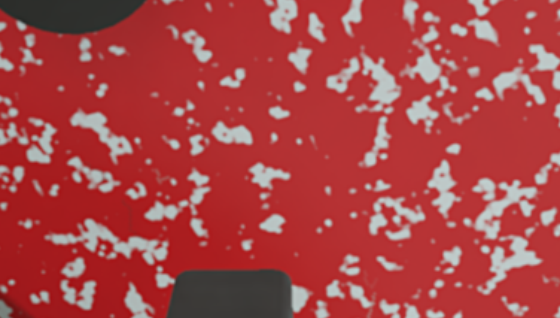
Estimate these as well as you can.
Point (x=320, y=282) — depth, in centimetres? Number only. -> 19
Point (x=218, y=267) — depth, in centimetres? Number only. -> 19
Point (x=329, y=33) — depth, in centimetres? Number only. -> 16
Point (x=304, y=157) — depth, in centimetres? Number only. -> 17
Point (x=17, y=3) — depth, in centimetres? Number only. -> 15
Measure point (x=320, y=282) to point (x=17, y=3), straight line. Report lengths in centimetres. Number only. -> 8
